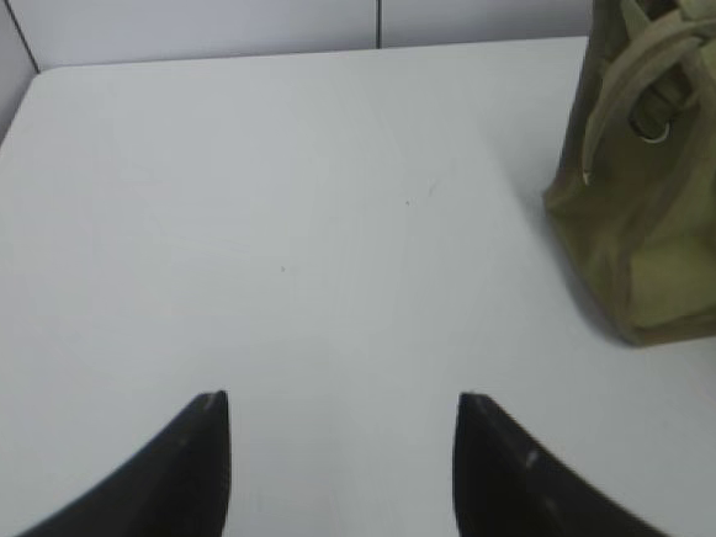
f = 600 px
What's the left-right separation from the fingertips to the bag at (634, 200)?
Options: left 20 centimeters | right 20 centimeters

right 20 centimeters

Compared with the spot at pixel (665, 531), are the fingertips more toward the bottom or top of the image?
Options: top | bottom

top

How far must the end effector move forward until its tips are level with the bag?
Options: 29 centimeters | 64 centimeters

29 centimeters

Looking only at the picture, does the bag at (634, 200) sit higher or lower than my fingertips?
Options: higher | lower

higher

